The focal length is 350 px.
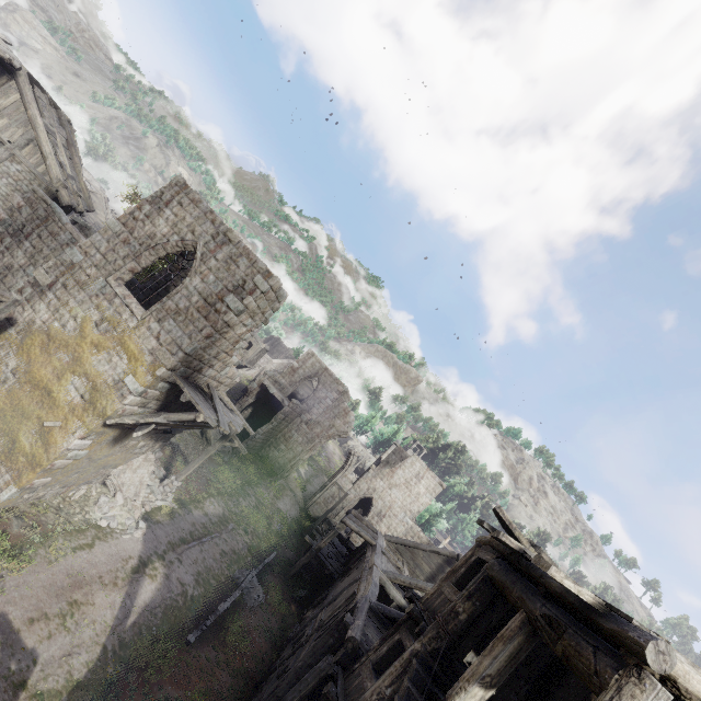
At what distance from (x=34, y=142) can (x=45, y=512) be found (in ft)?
62.1

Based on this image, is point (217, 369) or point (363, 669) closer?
point (363, 669)

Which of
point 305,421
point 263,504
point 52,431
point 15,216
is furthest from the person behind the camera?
point 305,421

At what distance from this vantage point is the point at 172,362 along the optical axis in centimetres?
1170

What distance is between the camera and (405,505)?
107 feet

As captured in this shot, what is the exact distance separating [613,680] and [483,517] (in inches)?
3110

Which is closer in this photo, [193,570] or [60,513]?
[60,513]

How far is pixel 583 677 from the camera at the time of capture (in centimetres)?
436

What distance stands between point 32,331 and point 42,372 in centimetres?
158

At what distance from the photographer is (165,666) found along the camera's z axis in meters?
11.2

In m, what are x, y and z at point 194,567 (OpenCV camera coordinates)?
(-6.96, 9.70, 15.63)

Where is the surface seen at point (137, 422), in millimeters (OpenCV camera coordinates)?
(-7185, 2419, 11820)

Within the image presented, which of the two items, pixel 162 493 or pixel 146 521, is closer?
pixel 146 521

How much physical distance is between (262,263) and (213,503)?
15669mm

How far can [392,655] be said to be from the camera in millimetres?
8938

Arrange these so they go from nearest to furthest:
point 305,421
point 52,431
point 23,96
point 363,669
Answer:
point 363,669 < point 52,431 < point 23,96 < point 305,421

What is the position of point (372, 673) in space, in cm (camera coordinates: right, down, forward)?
(55, 790, 859)

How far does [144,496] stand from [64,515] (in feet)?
13.0

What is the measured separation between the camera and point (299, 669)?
11.6 m

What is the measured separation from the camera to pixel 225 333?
42.0 ft

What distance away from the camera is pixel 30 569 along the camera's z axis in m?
10.2

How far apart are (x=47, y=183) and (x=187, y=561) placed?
20.5 m

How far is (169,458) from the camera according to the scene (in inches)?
829
